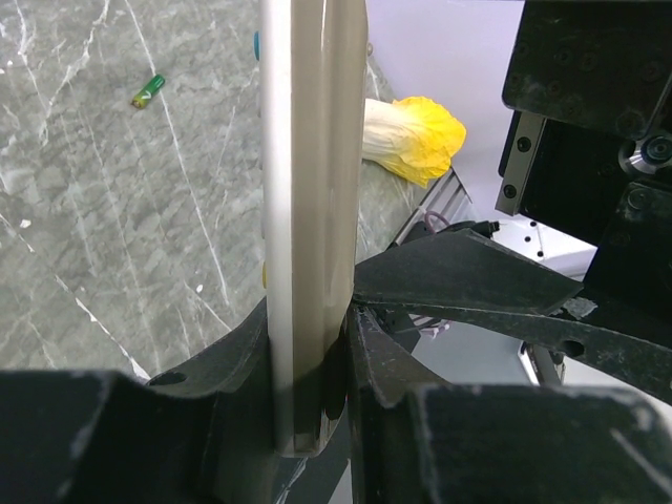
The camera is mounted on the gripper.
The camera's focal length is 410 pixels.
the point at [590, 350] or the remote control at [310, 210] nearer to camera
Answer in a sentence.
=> In this photo, of the point at [590, 350] and the remote control at [310, 210], the one closer to the camera is the remote control at [310, 210].
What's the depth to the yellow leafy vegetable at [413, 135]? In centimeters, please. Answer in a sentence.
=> The yellow leafy vegetable at [413, 135] lies at roughly 56.7 centimeters from the camera.
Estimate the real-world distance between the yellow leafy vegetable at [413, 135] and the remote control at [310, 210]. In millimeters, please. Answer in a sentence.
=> The vector from the yellow leafy vegetable at [413, 135] to the remote control at [310, 210] has a length of 517 millimeters.
